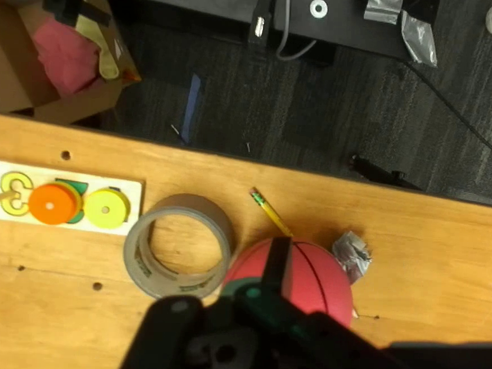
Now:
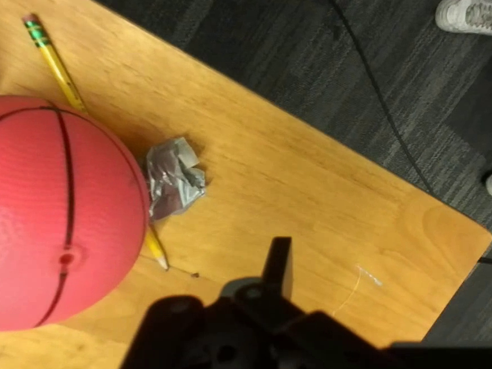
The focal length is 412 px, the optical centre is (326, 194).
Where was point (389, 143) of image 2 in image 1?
[479, 151]
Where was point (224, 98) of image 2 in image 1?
[367, 197]
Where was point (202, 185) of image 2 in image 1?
[369, 257]
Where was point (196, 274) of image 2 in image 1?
[377, 317]
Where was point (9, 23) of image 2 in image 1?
[241, 196]
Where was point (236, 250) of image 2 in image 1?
[400, 293]
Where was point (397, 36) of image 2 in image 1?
[456, 56]
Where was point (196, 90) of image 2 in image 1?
[349, 198]
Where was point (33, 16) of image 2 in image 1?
[253, 188]
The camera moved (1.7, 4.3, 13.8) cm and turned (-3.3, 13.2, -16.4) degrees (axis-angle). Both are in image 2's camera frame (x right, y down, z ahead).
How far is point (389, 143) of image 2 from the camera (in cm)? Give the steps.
Same point in image 1: (479, 151)
Lens distortion: small
Corrected for the turn = (479, 151) rotated by (3.3, -13.2, 16.4) degrees = (388, 160)
Shift in y = 160 - 143 = 17 px
Pixels from centre = 160 - 194 = -34 px
Depth = (focal length * move down - pixels from centre * move ahead) / shift = (412 * 4.3 - (-34) * 13.8) / 17 = (1771.6 - (-469.2)) / 17 = 2240.8 / 17 = 131.8 cm
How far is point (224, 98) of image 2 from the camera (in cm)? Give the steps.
Same point in image 1: (367, 197)
Lens distortion: small
Corrected for the turn = (367, 197) rotated by (3.3, -13.2, 16.4) degrees = (274, 171)
Shift in y = 171 - 98 = 73 px
Pixels from centre = 171 - 194 = -23 px
Depth = (focal length * move down - pixels from centre * move ahead) / shift = (412 * 4.3 - (-23) * 13.8) / 73 = (1771.6 - (-317.4)) / 73 = 2089 / 73 = 28.6 cm
